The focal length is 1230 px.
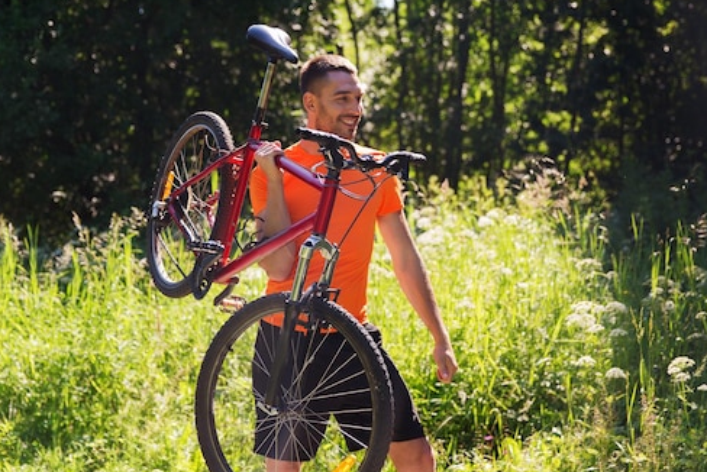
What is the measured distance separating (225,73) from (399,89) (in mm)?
5252

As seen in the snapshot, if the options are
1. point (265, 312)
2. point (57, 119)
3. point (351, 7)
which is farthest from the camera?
point (351, 7)

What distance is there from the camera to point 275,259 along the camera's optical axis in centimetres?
421

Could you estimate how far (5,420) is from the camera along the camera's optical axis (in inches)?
277

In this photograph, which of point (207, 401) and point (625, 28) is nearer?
point (207, 401)

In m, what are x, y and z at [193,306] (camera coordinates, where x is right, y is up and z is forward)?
(-1.01, -0.44, 7.75)

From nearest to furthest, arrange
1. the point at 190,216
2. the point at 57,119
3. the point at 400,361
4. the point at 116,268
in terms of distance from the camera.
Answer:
the point at 190,216, the point at 400,361, the point at 116,268, the point at 57,119

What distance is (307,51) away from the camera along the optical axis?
54.5ft

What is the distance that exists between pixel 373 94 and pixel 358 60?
1680 mm

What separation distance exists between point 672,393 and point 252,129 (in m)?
2.68

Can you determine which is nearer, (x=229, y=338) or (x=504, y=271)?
(x=229, y=338)

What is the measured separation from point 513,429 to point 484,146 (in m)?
12.7

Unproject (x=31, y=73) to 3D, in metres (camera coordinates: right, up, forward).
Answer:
(-3.64, 1.84, 13.77)

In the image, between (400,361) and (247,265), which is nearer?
(247,265)

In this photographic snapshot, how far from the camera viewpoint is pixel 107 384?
7.07 meters

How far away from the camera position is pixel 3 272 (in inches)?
323

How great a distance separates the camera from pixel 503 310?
22.7ft

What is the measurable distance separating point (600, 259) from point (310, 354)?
13.5 feet

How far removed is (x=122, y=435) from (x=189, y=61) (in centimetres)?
937

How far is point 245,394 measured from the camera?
6788 mm

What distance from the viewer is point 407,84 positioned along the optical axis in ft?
66.6

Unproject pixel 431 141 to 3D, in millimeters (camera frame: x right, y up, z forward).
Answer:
(1239, 1518, 19584)

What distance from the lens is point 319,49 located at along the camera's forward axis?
55.8 feet
